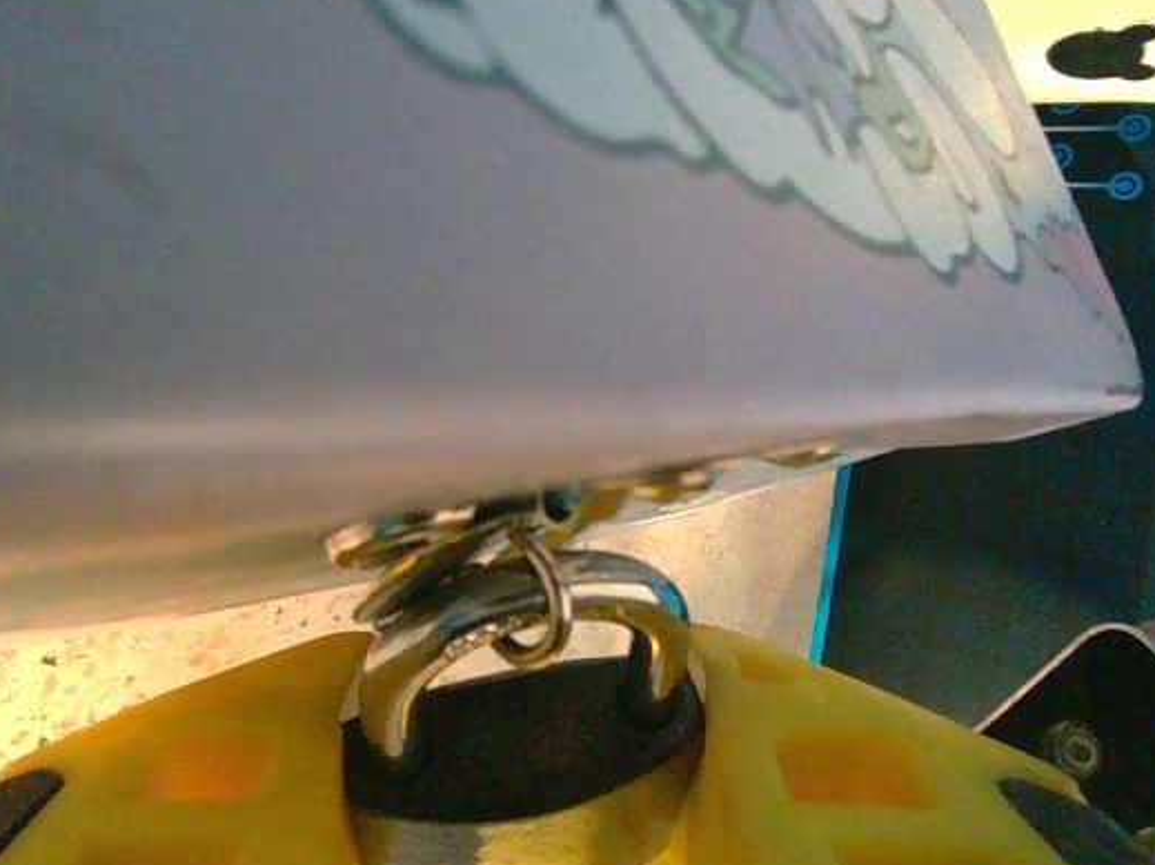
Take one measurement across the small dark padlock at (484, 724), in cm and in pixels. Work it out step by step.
Physical span ~ 3.0 cm
Edge pixels: (343, 724), (704, 724)
Apparent span = 704 - 343 = 361 px
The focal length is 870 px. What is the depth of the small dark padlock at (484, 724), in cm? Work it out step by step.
Depth = focal length * physical span / apparent span = 870 * 3.0 / 361 = 7.2 cm
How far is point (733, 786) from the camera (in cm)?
6.2
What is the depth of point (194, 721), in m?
0.071
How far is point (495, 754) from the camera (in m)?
0.072
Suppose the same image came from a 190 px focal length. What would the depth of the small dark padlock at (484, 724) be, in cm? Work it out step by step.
Depth = focal length * physical span / apparent span = 190 * 3.0 / 361 = 1.6 cm
